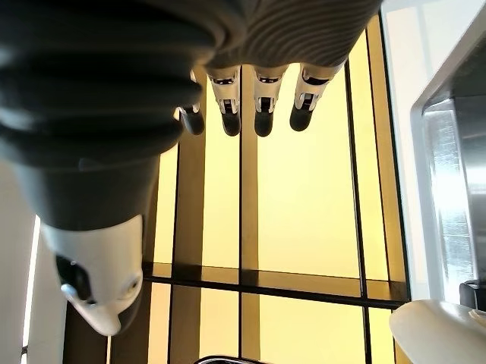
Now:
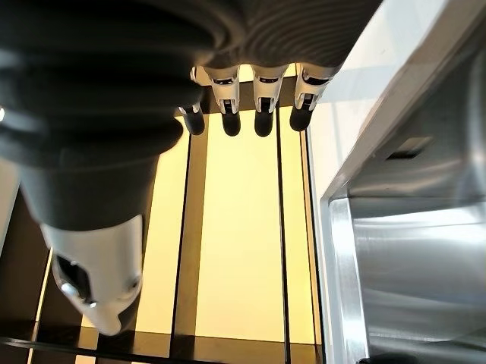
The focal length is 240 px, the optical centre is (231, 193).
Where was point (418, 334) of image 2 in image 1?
out of view
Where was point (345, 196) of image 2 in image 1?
[449, 97]
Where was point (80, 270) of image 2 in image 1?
on the gripper
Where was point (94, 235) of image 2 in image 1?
on the gripper
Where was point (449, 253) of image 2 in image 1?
out of view
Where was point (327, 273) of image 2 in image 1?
[420, 194]
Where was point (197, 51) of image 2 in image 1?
on the gripper
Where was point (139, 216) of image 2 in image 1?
on the gripper
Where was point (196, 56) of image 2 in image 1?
on the gripper
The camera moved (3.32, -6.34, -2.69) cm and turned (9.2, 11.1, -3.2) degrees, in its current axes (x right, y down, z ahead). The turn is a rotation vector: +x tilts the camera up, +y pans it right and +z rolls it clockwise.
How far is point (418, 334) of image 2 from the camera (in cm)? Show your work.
Same point in image 1: out of view, so can't triangulate
Depth ≈ 36.2 cm
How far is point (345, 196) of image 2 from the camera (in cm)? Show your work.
Same point in image 1: (449, 97)
Lens distortion: small
With the camera's turn undone = (449, 97) rotated by (-9.2, -11.1, 3.2) degrees = (372, 158)
Shift in y = 158 - 196 = -38 px
Pixels from centre = 158 - 193 = -35 px
Depth = (focal length · move down - pixels from centre · move ahead) / shift = (240 · (-6.34) - (-35) · (-2.69)) / (-38) = (-1521.6 - 94.15) / (-38) = -1615.75 / (-38) = 42.5 cm
